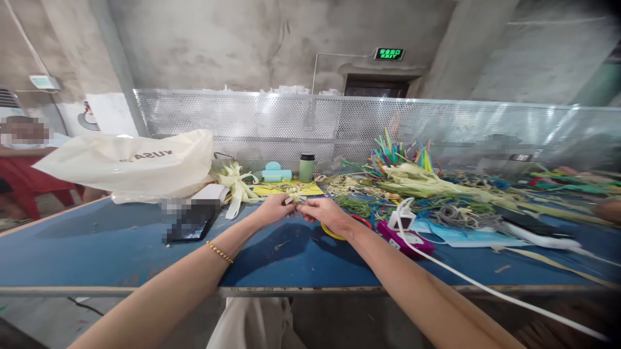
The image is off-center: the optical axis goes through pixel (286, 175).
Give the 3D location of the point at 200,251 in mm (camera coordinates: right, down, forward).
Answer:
(-131, 152, 229)

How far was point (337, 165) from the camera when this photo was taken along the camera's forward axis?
996 millimetres

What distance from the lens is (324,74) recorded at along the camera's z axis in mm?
1958

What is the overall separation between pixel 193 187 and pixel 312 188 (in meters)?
0.46

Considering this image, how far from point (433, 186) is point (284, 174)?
57.6 centimetres

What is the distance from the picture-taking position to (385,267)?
0.23 metres

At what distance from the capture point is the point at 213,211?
432 millimetres

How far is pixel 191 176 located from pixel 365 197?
0.62 m

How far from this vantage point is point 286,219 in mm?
423

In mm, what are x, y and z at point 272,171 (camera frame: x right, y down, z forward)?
(-74, -27, 747)

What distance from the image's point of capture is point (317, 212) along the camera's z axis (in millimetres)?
303

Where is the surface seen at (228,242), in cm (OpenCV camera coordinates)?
(-9.5, 14.3, 24.5)

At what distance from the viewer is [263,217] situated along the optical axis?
287 mm

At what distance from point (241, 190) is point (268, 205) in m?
0.22

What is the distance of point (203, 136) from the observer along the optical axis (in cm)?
46.2

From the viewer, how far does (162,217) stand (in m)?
0.39

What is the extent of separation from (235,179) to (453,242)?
61.7cm
